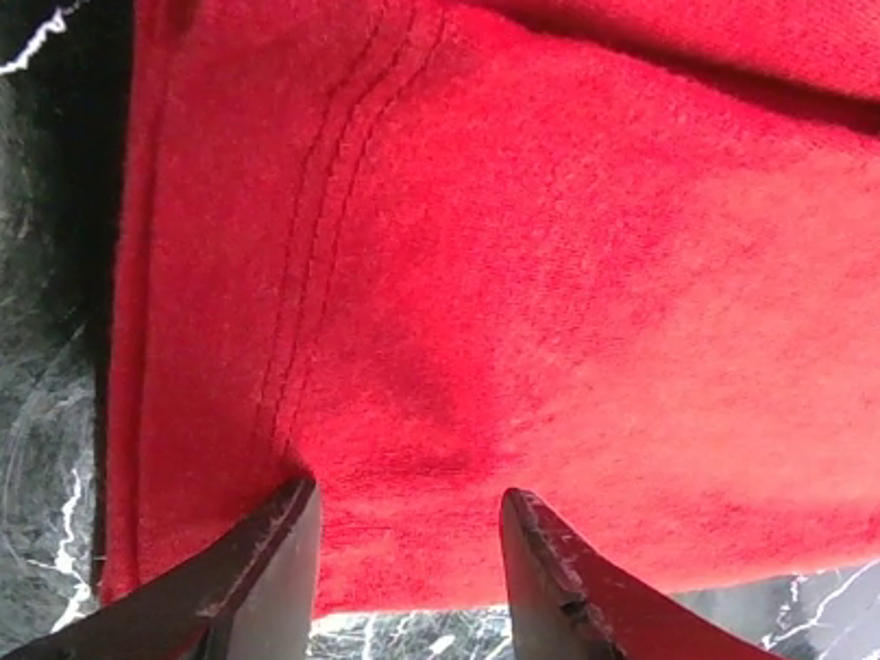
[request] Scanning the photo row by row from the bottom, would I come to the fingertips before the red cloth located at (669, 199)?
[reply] Yes.
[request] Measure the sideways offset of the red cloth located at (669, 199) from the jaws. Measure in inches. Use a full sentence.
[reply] For the fingers to line up with the red cloth located at (669, 199), the hand should shift 1.6 inches right.
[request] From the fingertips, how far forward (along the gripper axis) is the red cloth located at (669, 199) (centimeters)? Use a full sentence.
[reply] The gripper's remaining advance to be level with the red cloth located at (669, 199) is 2.5 centimeters.
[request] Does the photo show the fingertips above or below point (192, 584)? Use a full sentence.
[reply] The fingertips appear above point (192, 584) in the photo.
